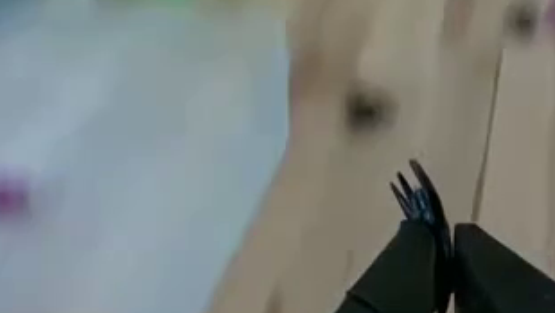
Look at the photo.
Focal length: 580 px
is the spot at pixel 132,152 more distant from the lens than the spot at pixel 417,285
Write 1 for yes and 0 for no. 1
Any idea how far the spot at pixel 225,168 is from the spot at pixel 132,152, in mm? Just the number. 57
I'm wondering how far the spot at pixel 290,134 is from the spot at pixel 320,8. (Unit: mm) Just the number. 117
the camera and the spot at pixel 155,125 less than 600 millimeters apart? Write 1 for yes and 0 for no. 1
